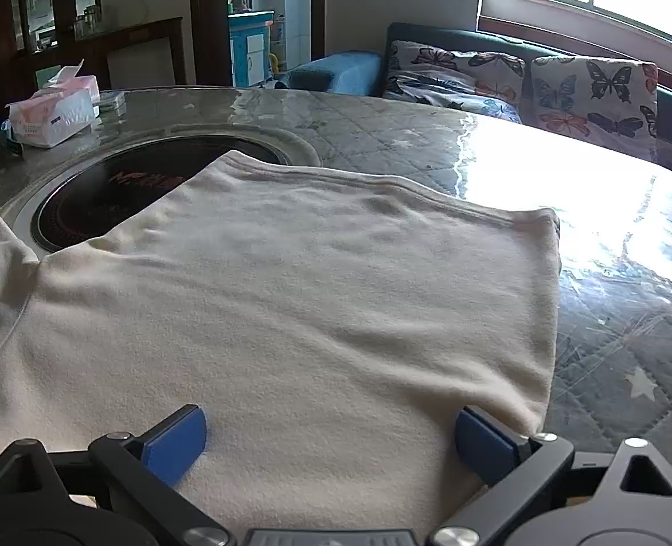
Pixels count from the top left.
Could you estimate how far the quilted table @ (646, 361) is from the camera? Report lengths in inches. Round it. 7
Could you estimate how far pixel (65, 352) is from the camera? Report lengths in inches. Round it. 7
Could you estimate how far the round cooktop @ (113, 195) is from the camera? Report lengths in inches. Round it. 13
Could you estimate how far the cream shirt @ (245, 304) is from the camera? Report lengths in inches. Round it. 8
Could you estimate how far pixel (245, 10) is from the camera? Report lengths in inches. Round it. 137
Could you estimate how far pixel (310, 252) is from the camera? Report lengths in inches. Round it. 10
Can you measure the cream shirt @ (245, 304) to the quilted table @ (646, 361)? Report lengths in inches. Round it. 9
